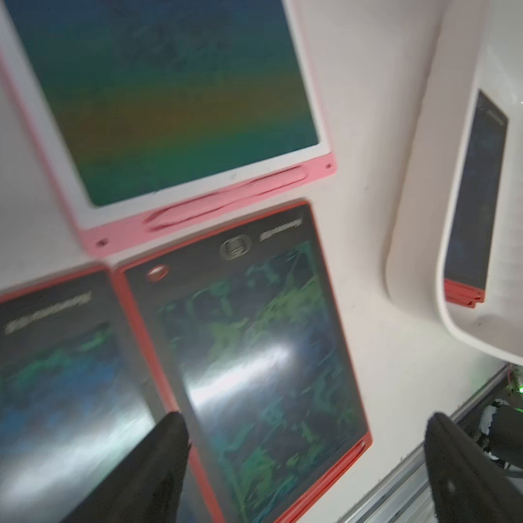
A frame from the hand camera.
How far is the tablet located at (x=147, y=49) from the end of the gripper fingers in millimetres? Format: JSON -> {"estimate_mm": 205}
